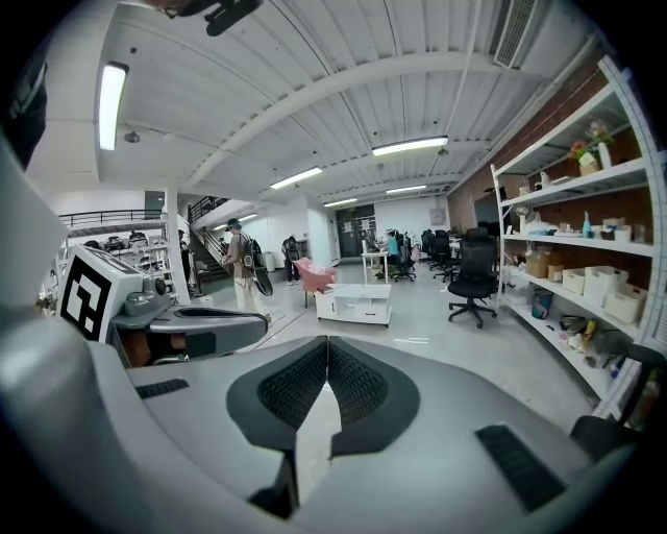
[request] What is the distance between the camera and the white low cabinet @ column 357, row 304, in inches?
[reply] The white low cabinet @ column 357, row 304 sits about 76.9 inches away.
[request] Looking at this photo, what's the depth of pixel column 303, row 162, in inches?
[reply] 121.2 inches, roughly.
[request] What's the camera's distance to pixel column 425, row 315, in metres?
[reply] Roughly 1.956 metres.
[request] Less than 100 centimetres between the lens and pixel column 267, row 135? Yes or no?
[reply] No.
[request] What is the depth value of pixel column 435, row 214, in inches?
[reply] I'd estimate 195.3 inches.
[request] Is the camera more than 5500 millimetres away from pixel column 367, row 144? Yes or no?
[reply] No.
